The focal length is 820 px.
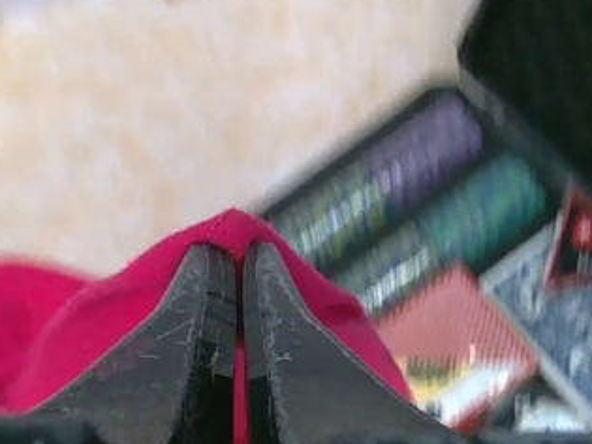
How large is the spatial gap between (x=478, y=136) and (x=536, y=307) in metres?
0.11

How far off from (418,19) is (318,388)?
54.5 centimetres

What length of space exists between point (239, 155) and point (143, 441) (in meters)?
0.52

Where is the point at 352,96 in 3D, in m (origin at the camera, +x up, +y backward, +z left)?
(0.091, -0.581, -0.040)

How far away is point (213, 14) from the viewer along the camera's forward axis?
0.64 m

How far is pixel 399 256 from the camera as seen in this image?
460mm

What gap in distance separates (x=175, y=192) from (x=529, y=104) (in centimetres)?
24.9

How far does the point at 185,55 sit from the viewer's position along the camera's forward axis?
62.6 cm

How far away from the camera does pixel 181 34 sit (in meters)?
0.64

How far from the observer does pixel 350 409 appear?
0.08 m

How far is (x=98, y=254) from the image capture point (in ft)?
1.89

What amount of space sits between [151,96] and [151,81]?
0.047 feet

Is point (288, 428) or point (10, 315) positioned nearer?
point (288, 428)

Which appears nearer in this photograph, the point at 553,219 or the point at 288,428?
the point at 288,428

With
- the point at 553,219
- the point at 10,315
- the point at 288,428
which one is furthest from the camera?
the point at 10,315

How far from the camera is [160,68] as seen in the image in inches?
24.63

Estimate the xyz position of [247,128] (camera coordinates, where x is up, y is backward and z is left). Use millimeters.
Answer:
(69, -589, 36)

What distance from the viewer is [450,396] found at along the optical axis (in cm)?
42.3

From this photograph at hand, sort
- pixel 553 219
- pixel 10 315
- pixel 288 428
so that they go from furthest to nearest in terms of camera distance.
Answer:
pixel 10 315, pixel 553 219, pixel 288 428

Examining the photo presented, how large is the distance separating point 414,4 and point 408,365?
291mm

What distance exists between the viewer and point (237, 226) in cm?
15.0

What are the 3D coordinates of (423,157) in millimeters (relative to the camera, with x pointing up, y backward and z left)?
(39, -483, -75)
